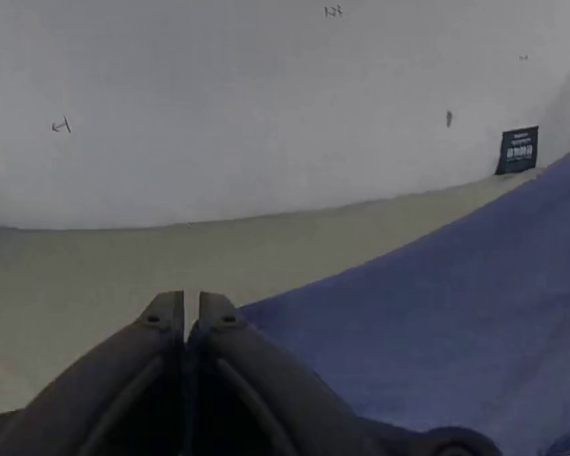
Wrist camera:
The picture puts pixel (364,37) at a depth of 77.7 centimeters.
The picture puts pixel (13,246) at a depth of 76.6 centimeters.
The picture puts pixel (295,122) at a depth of 85.6 centimeters.
